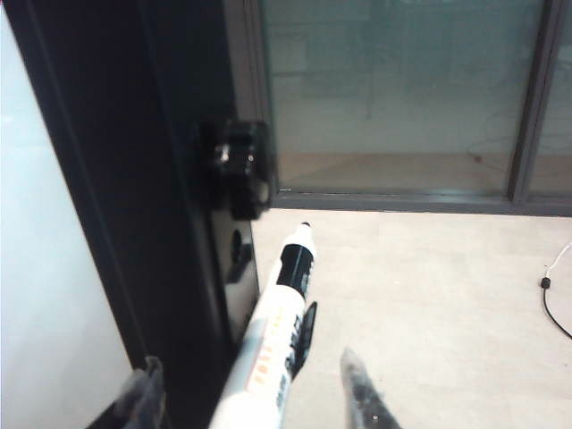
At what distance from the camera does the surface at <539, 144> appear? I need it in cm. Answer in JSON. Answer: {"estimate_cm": 166}
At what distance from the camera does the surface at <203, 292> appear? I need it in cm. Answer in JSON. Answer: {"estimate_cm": 9}
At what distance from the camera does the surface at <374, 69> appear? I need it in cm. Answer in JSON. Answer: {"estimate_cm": 162}
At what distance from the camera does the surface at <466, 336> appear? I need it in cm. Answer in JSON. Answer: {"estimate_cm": 122}
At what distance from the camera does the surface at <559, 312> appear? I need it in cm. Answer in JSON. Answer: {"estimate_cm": 128}
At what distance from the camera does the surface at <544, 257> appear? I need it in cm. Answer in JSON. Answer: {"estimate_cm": 153}
